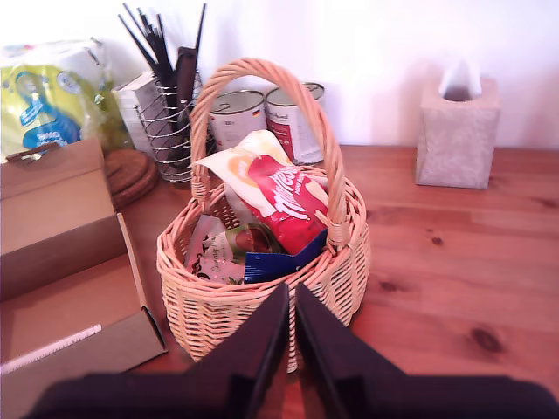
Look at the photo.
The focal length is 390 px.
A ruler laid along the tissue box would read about 17.4 centimeters.
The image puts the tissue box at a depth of 52.8 centimeters.
